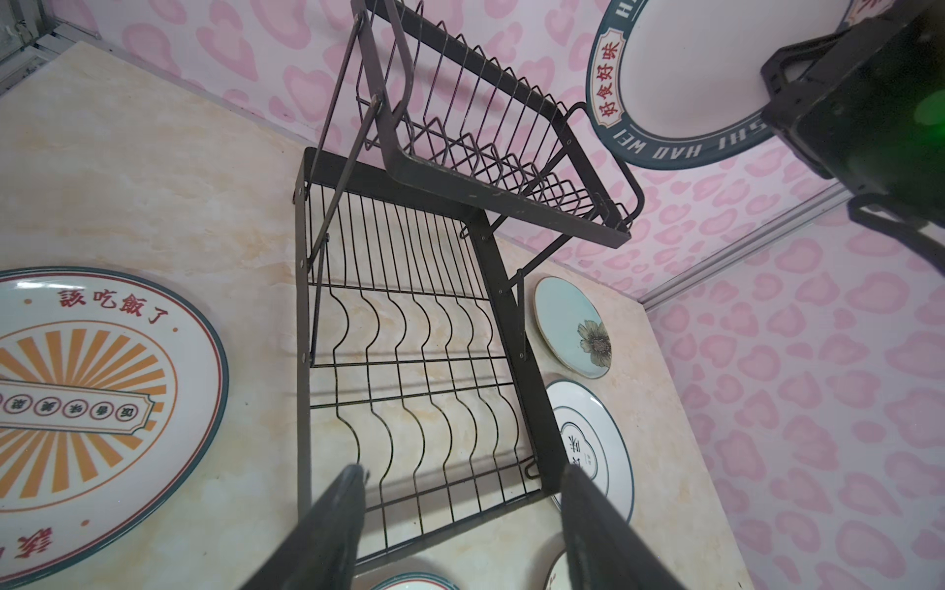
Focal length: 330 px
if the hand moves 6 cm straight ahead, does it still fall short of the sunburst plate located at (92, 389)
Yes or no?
Yes.
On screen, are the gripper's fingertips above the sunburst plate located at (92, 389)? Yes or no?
No.
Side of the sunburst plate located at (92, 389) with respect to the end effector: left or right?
Left.
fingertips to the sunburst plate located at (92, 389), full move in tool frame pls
Left 28.0 cm / down 8.5 cm / forward 13.0 cm.
